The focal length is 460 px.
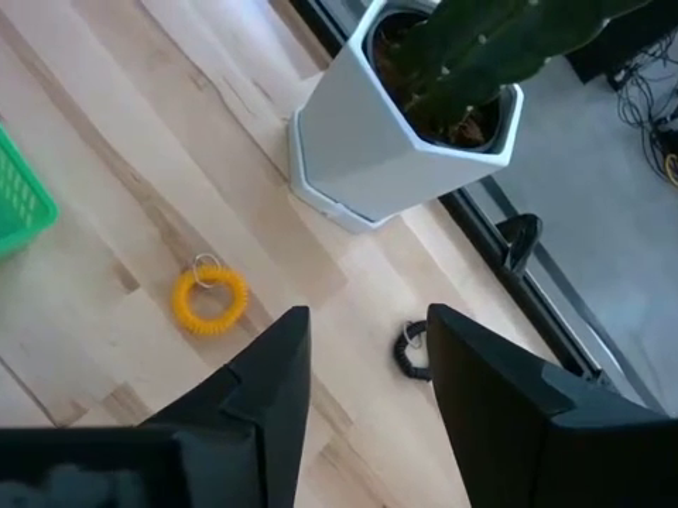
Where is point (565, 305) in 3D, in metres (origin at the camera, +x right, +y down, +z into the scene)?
(0.917, 0.208, 1.862)

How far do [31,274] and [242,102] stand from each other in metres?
0.206

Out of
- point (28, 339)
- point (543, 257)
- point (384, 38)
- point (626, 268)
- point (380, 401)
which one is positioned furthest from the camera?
point (626, 268)

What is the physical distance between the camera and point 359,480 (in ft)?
1.123

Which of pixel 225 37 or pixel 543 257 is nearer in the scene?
pixel 225 37

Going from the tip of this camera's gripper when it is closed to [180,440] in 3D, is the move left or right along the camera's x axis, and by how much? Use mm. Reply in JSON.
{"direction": "left", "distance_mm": 21}

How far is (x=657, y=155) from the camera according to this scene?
8.371 ft

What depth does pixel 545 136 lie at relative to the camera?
212.1 cm

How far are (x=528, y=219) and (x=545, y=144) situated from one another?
6.114ft

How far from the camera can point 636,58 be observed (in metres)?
2.445

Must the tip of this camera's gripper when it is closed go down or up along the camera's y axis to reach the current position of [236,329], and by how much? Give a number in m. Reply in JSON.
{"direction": "down", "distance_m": 0.037}

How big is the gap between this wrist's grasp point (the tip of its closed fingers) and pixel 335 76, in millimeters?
227

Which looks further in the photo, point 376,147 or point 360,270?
point 360,270

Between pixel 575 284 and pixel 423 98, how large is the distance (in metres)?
1.904

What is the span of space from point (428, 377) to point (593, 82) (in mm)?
2650

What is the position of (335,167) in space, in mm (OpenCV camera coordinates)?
(-3, -63, 333)

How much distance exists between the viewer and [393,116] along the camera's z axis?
268mm

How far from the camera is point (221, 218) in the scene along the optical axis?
34.7 centimetres

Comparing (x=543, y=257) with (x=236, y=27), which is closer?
(x=236, y=27)

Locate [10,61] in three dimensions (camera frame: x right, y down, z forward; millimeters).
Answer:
(-224, -132, 307)

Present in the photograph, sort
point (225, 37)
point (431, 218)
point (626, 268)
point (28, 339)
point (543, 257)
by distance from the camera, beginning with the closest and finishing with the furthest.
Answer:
point (28, 339)
point (225, 37)
point (431, 218)
point (543, 257)
point (626, 268)

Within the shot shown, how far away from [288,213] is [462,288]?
7.26 inches

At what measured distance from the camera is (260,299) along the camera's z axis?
345 millimetres

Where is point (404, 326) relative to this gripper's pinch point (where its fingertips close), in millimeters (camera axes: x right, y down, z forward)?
(47, 45, 290)

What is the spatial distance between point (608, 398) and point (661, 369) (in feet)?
8.087

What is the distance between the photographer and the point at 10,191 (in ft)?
0.876

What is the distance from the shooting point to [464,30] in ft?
0.832
